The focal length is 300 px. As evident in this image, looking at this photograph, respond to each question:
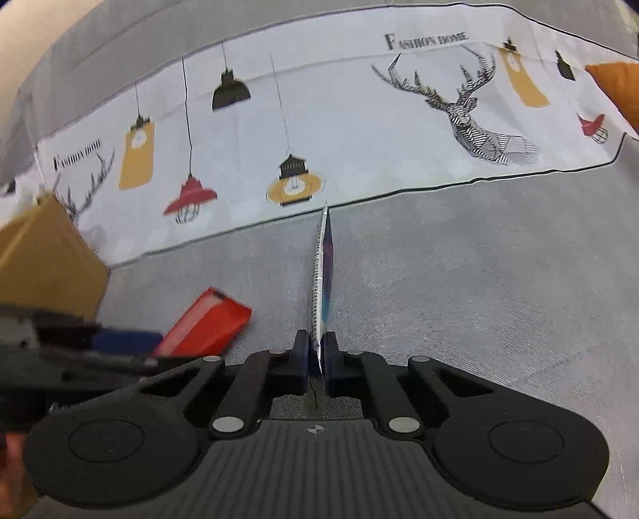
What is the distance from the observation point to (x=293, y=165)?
0.338 metres

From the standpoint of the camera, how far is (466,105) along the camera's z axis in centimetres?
32.6

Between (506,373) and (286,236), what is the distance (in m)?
0.215

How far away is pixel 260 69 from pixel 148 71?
20.4cm

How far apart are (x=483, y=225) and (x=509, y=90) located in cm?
27.3

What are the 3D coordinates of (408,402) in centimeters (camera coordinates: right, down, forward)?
(2.2, 3.3, 6.6)

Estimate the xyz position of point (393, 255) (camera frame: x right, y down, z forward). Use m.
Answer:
(0.058, -0.011, 0.230)

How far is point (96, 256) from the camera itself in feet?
0.962

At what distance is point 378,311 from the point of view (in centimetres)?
19.8

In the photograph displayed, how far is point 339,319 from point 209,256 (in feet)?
0.513

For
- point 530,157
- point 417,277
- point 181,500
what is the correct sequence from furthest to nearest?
point 530,157 > point 417,277 > point 181,500

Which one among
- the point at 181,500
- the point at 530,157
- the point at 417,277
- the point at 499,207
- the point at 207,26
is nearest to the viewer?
the point at 181,500

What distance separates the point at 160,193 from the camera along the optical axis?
35.8 centimetres

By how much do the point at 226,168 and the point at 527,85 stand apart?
0.468m

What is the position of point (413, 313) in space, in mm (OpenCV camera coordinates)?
(62, 29, 190)

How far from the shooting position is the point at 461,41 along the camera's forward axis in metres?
0.307

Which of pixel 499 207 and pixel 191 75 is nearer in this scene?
pixel 499 207

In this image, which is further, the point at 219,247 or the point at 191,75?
the point at 191,75

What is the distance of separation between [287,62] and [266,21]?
3.58 inches

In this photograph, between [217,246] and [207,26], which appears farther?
[207,26]

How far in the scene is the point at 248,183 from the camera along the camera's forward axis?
1.113ft

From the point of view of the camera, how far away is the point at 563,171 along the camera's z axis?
25.9 cm

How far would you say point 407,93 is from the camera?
1.099 ft
